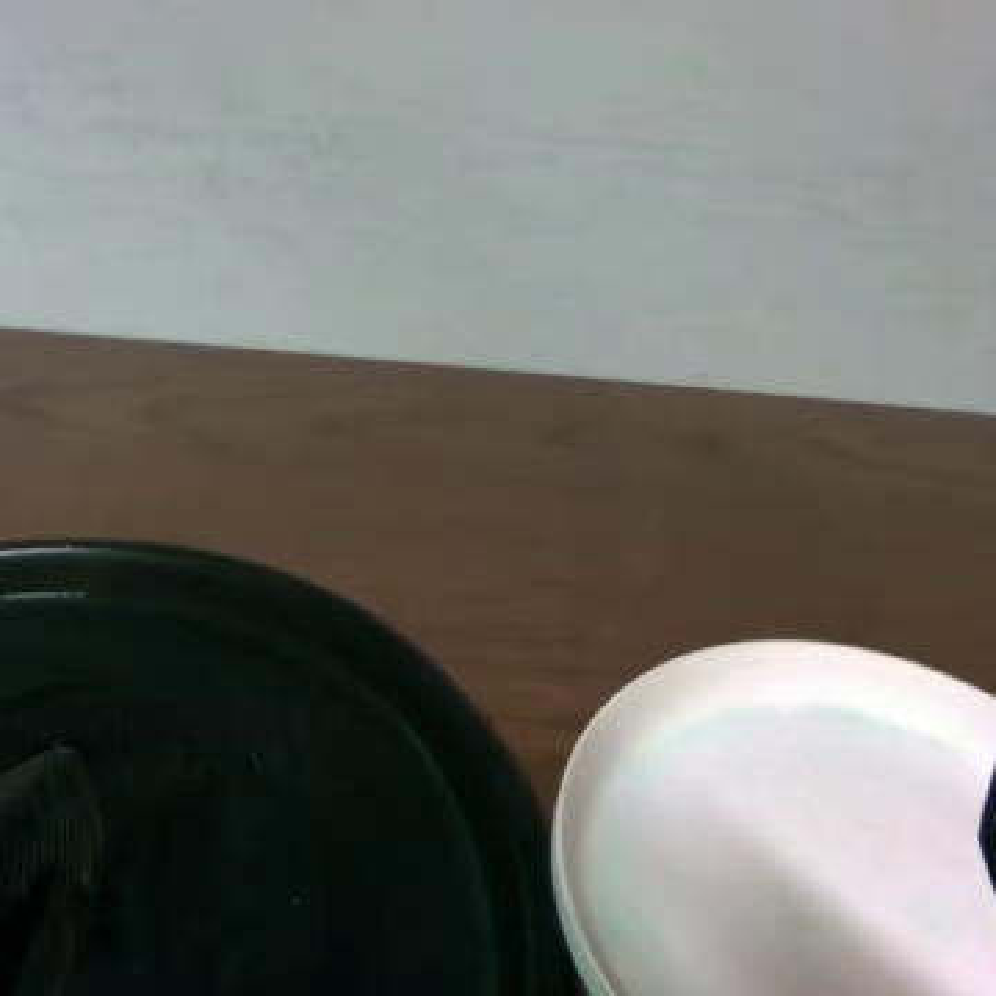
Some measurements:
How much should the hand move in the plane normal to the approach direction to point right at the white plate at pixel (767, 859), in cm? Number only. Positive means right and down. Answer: 7.8, 15.5
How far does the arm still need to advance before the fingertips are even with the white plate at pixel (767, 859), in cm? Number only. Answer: 14.2
